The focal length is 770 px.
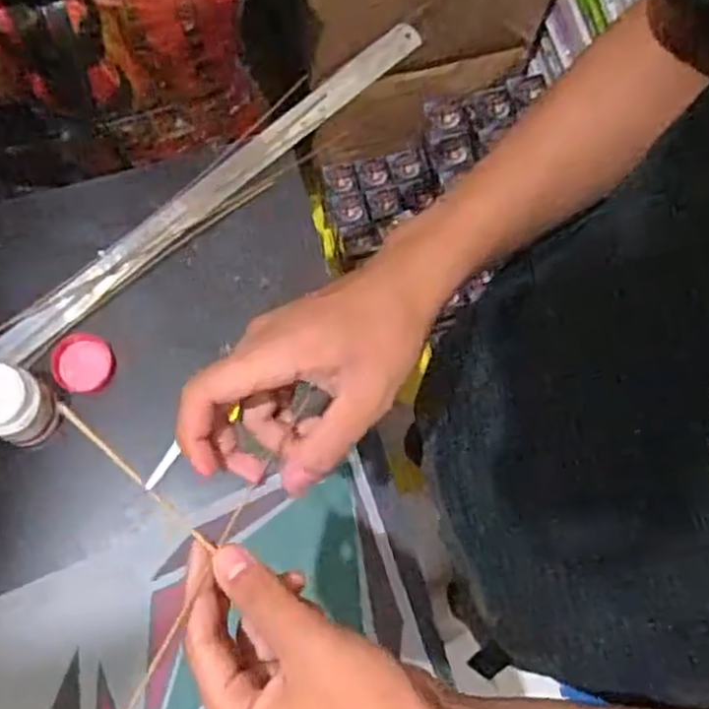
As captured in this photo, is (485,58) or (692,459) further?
(485,58)

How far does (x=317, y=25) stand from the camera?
1088 millimetres

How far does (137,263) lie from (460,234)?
386mm

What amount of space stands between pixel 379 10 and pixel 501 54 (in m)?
0.273

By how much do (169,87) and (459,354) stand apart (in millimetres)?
600

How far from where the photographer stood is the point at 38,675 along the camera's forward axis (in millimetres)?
616

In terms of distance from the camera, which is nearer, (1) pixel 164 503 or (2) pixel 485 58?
(1) pixel 164 503

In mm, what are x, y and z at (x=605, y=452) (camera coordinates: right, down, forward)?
(139, 55, 433)

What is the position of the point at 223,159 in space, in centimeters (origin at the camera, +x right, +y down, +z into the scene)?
(-12.7, -18.6, 74.2)

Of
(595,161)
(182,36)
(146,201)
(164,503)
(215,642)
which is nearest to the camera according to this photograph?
(215,642)

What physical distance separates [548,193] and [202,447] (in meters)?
0.223

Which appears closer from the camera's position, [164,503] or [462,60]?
[164,503]

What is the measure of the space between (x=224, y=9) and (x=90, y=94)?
0.574 feet

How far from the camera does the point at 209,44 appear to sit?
0.863 m

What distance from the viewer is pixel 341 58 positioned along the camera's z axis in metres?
1.126

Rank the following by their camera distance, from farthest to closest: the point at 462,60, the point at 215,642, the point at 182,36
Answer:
the point at 462,60
the point at 182,36
the point at 215,642

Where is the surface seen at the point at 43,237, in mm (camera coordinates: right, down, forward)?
(-295, -110, 721)

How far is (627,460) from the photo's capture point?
0.429 meters

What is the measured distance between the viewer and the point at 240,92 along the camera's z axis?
99.1 centimetres

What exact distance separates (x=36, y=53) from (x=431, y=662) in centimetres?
70.9

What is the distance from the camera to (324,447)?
15.19 inches

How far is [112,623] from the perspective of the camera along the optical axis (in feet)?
2.044

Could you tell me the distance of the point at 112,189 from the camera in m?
0.749
